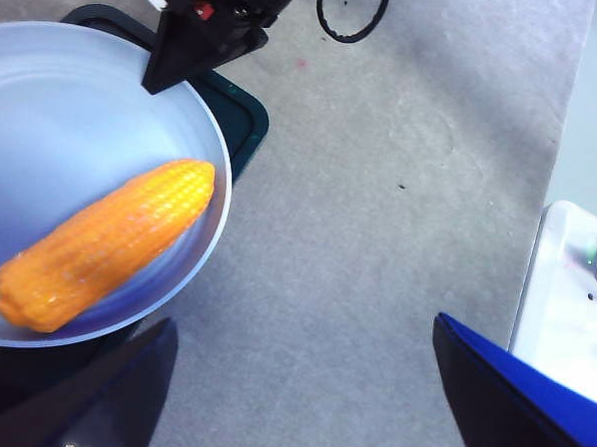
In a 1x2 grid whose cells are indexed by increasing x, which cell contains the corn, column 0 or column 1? Column 0
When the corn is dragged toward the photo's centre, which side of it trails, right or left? Left
